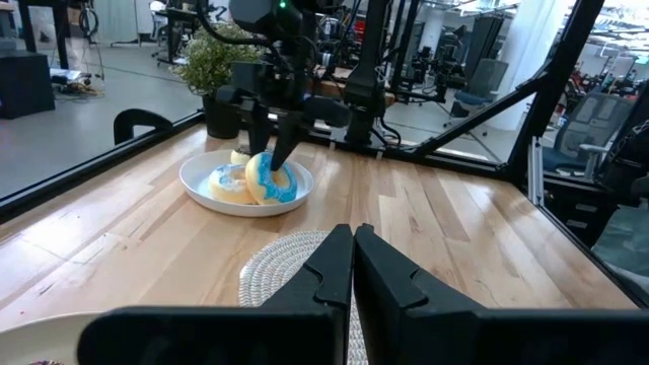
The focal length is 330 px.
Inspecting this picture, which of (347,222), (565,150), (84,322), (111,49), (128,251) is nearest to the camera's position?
(84,322)

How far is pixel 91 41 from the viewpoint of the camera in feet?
12.476

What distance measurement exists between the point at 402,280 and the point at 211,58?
23.83 inches

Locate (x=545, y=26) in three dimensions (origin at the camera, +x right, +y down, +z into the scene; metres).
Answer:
(2.370, -1.732, 3.534)

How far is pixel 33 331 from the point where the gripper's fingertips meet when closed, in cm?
24.3

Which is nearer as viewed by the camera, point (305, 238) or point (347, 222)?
point (305, 238)

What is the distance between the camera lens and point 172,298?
0.280 m

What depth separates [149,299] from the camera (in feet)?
0.894

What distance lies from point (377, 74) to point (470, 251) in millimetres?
406

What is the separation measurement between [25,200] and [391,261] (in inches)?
17.60

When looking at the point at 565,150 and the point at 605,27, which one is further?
the point at 605,27

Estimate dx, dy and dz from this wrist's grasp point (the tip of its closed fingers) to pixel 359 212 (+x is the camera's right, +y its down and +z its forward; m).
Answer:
(0.037, 0.020, 0.376)

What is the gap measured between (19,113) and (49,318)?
10.853 feet

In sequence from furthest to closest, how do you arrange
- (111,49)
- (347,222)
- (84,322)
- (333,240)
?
(111,49) → (347,222) → (84,322) → (333,240)

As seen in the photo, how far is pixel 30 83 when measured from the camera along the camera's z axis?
2595mm

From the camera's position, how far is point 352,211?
48.3cm

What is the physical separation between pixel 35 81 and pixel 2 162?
1152 mm

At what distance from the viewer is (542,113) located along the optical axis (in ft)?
2.212

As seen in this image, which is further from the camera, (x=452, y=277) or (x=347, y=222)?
(x=347, y=222)

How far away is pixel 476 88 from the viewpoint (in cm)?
377.6

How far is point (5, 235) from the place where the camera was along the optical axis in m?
0.310

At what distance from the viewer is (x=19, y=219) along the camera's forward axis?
335 millimetres

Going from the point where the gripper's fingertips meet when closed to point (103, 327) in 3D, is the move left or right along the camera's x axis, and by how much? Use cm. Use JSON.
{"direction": "left", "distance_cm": 3.4}

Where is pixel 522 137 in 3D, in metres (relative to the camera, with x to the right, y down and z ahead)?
(0.422, -0.105, 0.704)

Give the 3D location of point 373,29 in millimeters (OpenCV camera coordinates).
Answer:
(91, -307, 643)

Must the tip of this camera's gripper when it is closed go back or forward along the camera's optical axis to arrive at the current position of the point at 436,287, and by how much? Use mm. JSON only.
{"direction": "back", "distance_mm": 44}

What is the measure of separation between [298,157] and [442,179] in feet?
0.987
